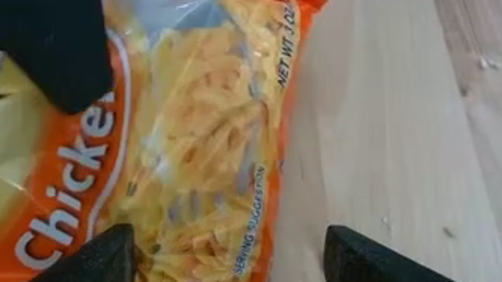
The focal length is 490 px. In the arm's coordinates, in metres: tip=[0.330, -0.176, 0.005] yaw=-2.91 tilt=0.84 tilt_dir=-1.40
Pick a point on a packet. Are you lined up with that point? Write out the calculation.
Packet: at (192, 141)
Spot straight below the gripper: (223, 250)
Offset right in the image ≈ -0.008 m
Offset up in the image ≈ 0.026 m
Image right, in the arm's axes = (cos(yaw), sin(yaw)) = (cos(-2.91), sin(-2.91)) = (-0.973, -0.230)
Image up, in the arm's axes = (-sin(yaw), cos(yaw)) = (0.230, -0.973)
Move = offset right · image right + offset up · image up = -0.008 · (-0.973, -0.230) + 0.026 · (0.230, -0.973) = (0.014, -0.023) m
Target = tip + move = (0.330, -0.176) + (0.014, -0.023) = (0.344, -0.199) m
Distance to move = √(0.014² + (-0.023)²) = 0.027 m
Lined up (within 0.02 m)? 0.027 ≥ 0.02, so no
